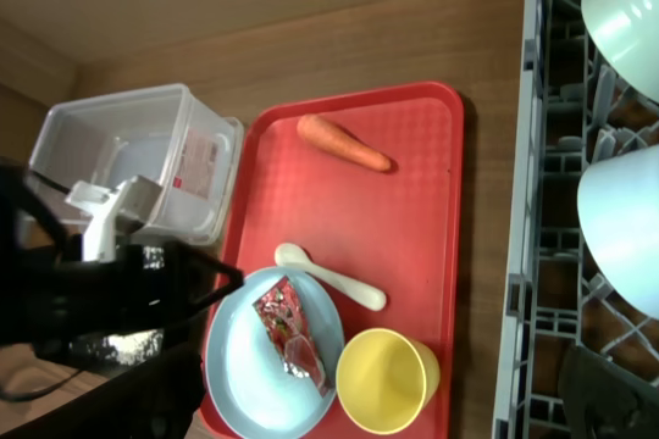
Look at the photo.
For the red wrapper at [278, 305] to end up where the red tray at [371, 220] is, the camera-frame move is 10.4 centimetres to the right, 9.6 centimetres up and 0.4 centimetres back.
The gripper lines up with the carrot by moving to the left.
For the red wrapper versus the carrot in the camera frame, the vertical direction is down.
